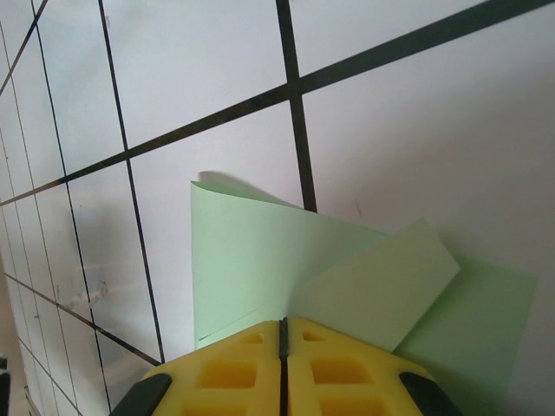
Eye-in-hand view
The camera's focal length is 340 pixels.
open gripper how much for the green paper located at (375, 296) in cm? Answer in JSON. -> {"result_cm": 2.0}
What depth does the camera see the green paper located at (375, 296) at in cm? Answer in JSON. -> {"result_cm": 7.4}
